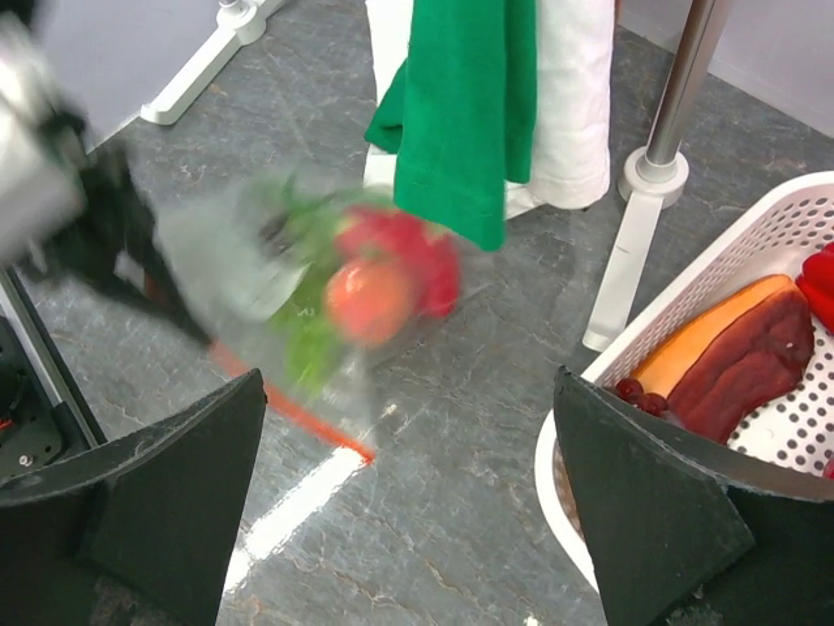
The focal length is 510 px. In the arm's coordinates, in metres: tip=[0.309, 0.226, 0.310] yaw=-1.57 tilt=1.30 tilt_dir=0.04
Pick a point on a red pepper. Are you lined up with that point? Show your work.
Red pepper: pixel (815, 283)
Spot straight below the gripper: (468, 488)
Gap right in the picture ≈ 0.281 m
Gap up in the picture ≈ 0.140 m
Picture right, in the arm's axes = (cos(yaw), sin(yaw)) = (cos(-1.57), sin(-1.57)) = (0.001, -1.000)
Picture up, in the arm's axes = (-sin(yaw), cos(yaw)) = (1.000, 0.001)
Move = gap right × picture right + gap up × picture up = 0.281 × (0.001, -1.000) + 0.140 × (1.000, 0.001) = (0.140, -0.281) m
Target = tip + move = (0.309, 0.226) + (0.140, -0.281) = (0.449, -0.055) m
Length of the move = √(0.140² + (-0.281)²) = 0.314 m
Lined up (within 0.02 m)? 0.314 ≥ 0.02, so no
